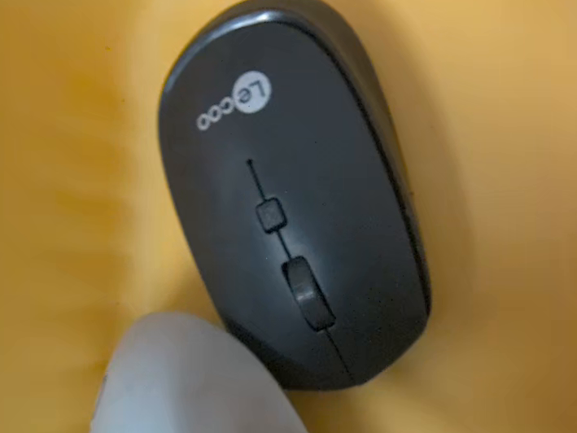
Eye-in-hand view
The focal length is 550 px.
black mouse (x, y): (290, 186)
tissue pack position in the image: not in frame
